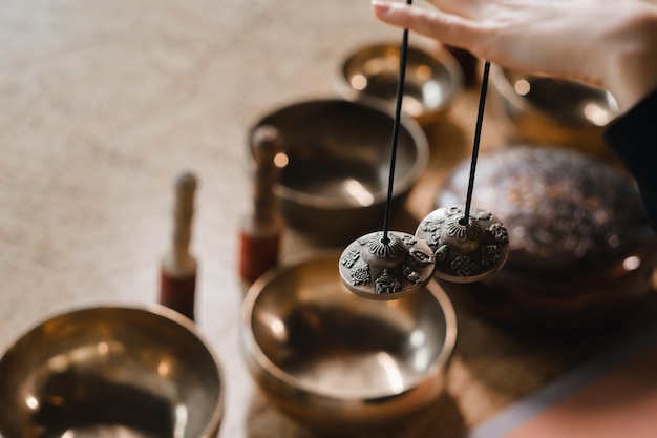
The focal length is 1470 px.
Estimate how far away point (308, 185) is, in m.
1.616
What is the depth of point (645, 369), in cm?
143.3
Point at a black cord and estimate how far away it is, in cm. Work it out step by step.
Position in the image: (475, 145)
Opposite edges: (465, 223), (486, 61)
Apparent span = √((486 - 465)² + (223 - 61)²) = 163 px
Physical span ≈ 10.3 cm
Depth = focal length × physical span / apparent span = 1470 × 10.3 / 163 = 92.9 cm
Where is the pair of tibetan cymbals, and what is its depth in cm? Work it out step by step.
Position in the image: (425, 253)
Opposite edges: (341, 274), (507, 234)
Apparent span = √((507 - 341)² + (274 - 234)²) = 171 px
Physical span ≈ 10.9 cm
Depth = focal length × physical span / apparent span = 1470 × 10.9 / 171 = 93.7 cm
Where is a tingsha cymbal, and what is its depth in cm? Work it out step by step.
Position in the image: (386, 265)
Opposite edges: (340, 269), (433, 261)
Apparent span = √((433 - 340)² + (269 - 261)²) = 93 px
Physical span ≈ 5.9 cm
Depth = focal length × physical span / apparent span = 1470 × 5.9 / 93 = 93.3 cm
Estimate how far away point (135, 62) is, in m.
1.779
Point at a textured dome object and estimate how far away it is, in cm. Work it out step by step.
Position in the image: (557, 237)
Opposite edges: (463, 162), (631, 305)
Apparent span = √((631 - 463)² + (305 - 162)²) = 221 px
Physical span ≈ 21.4 cm
Depth = focal length × physical span / apparent span = 1470 × 21.4 / 221 = 142.3 cm
